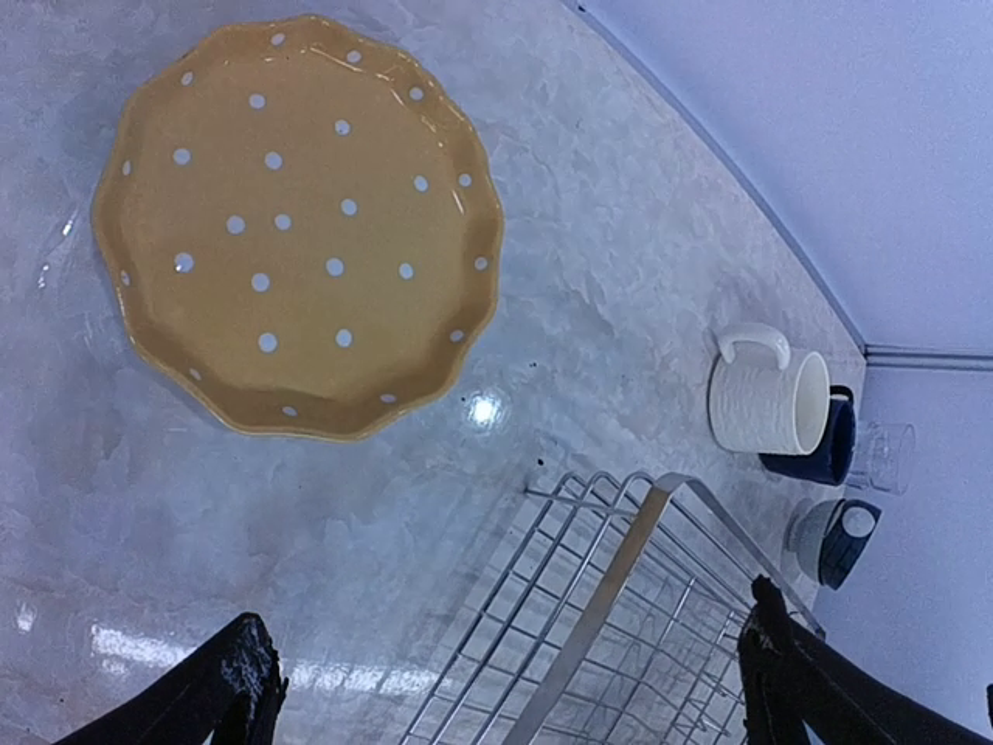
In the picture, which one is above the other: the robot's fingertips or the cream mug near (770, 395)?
In the picture, the cream mug near (770, 395) is above the robot's fingertips.
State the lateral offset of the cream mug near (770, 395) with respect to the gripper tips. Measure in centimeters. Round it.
Should be 22cm to the right.
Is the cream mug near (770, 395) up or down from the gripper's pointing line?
Go down.
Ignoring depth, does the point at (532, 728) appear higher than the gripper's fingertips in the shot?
No.
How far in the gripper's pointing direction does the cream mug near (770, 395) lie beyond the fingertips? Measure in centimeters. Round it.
The cream mug near (770, 395): 30cm.
